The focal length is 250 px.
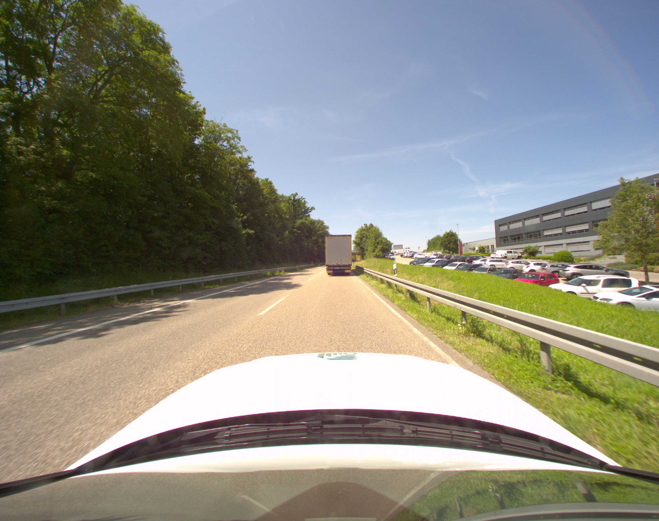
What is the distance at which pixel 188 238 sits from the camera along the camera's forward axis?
2035 centimetres

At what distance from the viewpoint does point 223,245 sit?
23.7 metres

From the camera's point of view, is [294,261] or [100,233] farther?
[294,261]

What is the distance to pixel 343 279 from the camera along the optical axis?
19.5 meters

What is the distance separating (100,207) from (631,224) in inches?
1385

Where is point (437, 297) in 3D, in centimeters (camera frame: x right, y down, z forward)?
(260, 96, 620)

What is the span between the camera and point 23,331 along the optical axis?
6.43 m

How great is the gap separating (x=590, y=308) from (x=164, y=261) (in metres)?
24.3

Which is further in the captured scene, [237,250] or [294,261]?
[294,261]

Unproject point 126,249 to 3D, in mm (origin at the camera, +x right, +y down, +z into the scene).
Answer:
(-13376, -633, 15868)

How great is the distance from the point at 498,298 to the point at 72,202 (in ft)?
71.1

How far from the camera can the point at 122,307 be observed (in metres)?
9.78

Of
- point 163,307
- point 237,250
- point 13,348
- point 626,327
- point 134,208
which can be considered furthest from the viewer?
point 237,250

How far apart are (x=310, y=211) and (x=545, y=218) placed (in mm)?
54156

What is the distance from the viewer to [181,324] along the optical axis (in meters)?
6.13

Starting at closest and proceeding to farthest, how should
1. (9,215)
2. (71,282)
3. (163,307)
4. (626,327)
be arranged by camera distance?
(626,327)
(163,307)
(9,215)
(71,282)

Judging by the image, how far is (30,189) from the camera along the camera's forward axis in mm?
10333

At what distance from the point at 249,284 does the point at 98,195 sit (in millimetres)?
9824

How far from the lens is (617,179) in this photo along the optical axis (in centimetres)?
2059

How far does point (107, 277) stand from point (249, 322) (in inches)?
532

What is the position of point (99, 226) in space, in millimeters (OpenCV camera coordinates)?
(-12604, -1701, 13213)

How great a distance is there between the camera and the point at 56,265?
11566 mm

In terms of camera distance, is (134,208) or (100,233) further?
(134,208)
